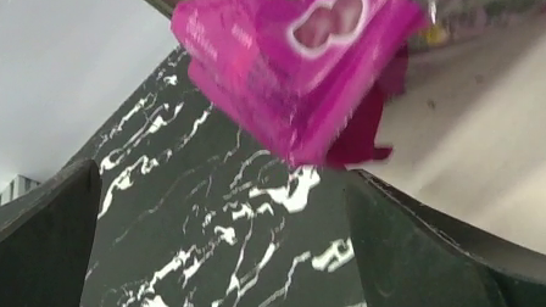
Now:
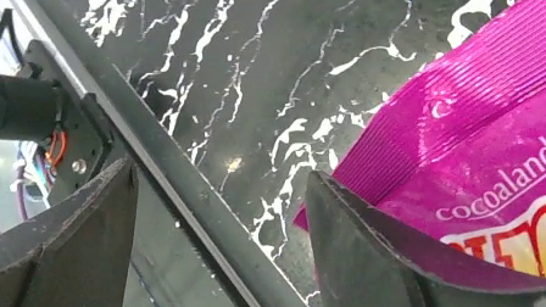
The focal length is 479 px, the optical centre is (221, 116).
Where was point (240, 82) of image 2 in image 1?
out of view
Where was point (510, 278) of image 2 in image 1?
on the gripper
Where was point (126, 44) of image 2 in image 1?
out of view
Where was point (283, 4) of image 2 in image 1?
out of view
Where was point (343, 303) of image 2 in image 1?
on the gripper
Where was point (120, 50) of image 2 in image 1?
out of view
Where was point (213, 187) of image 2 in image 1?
out of view
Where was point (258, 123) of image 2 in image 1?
out of view
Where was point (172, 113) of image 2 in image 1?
out of view
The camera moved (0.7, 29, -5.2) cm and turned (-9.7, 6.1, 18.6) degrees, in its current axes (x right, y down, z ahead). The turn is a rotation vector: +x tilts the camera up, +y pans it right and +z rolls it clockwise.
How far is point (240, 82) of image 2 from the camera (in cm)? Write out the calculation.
In image 1: out of view, so can't triangulate
Estimated depth ≈ 33.3 cm
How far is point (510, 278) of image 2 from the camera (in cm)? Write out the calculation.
In image 1: it moves with the camera, so can't triangulate
Estimated depth ≈ 6.6 cm
